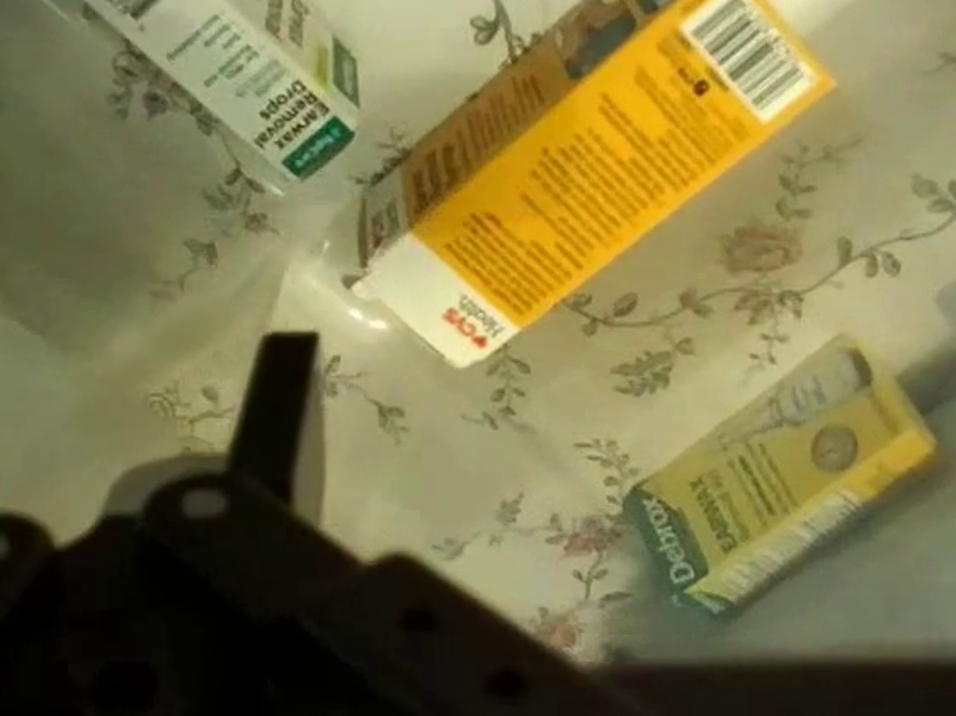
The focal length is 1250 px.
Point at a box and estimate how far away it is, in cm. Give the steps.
Location: (667, 73)
Edges: (501, 70), (637, 238)
Span in pixels = sqrt((637 - 501)^2 + (238 - 70)^2) = 216 px
Real span ≈ 6.3 cm
Distance from the camera = focal length * real span / span in pixels = 1250 * 6.3 / 216 = 36.5 cm
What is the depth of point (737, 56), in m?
0.33
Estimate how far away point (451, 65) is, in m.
0.37
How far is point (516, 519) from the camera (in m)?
0.46
